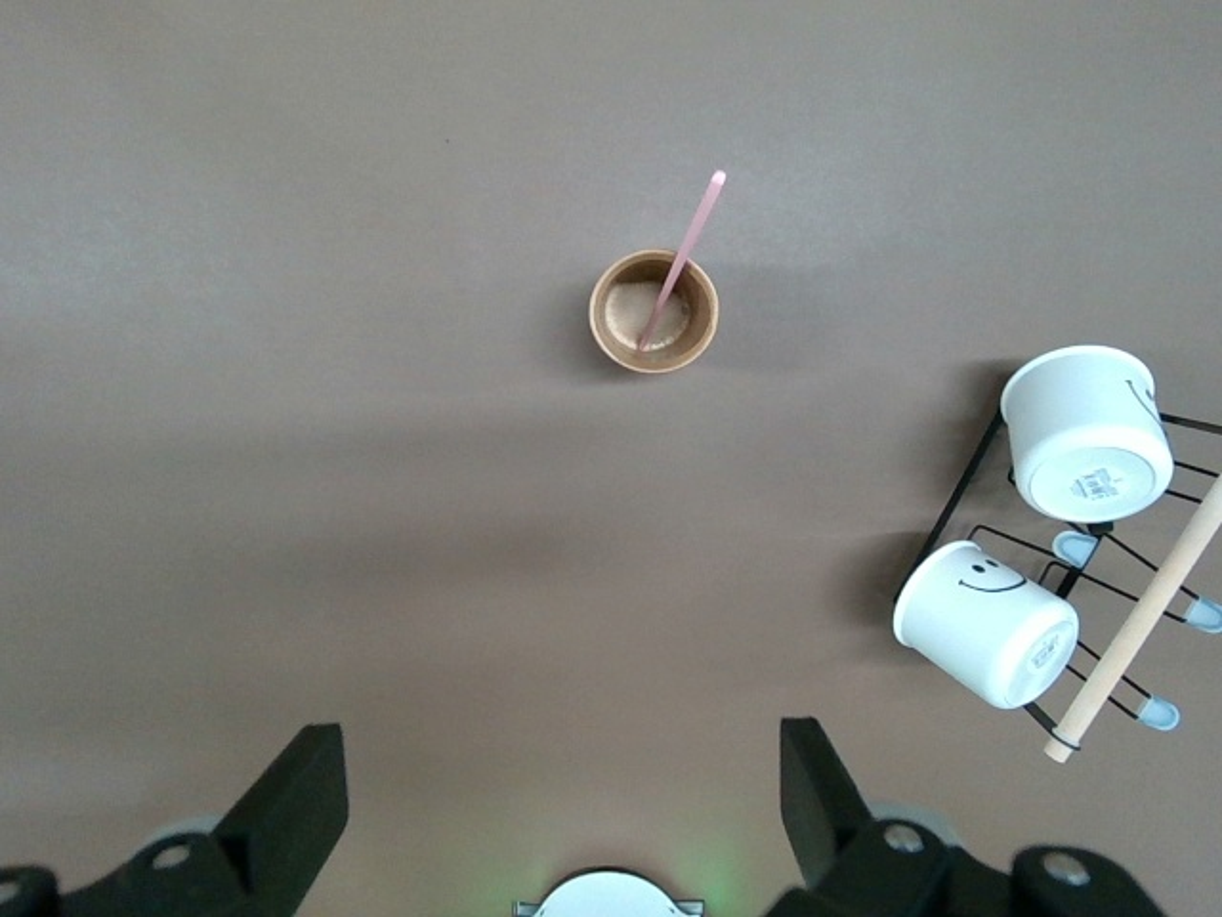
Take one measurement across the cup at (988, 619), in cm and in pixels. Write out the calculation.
True span ≈ 8.4 cm
Edges: (951, 674), (1020, 574)
Span in pixels = sqrt((1020 - 951)^2 + (674 - 574)^2) = 121 px
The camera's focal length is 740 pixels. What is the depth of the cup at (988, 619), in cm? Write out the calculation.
Distance from the camera = focal length * true span / span in pixels = 740 * 8.4 / 121 = 51.4 cm
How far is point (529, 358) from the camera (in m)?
0.609
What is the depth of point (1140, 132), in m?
0.561
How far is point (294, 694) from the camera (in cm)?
68.1
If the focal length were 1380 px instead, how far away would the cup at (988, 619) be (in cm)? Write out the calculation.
Distance from the camera = focal length * true span / span in pixels = 1380 * 8.4 / 121 = 95.8 cm
